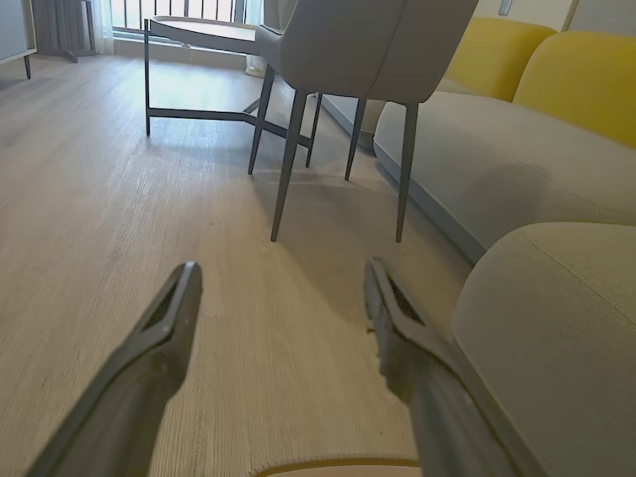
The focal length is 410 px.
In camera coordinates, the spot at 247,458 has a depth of 61.4cm.
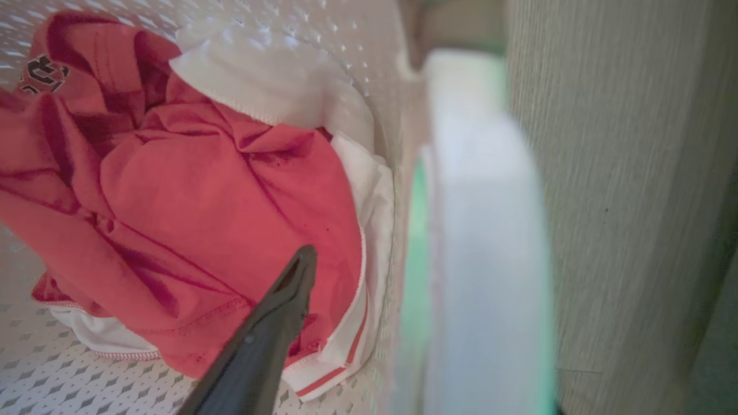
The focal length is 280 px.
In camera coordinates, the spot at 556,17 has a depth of 16.2cm.
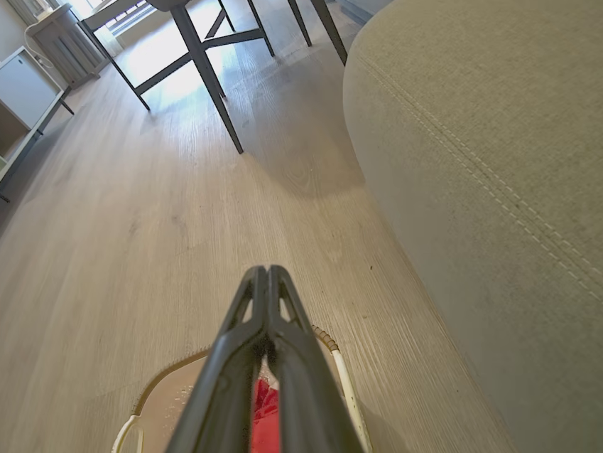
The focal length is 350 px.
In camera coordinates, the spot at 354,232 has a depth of 69.5cm.
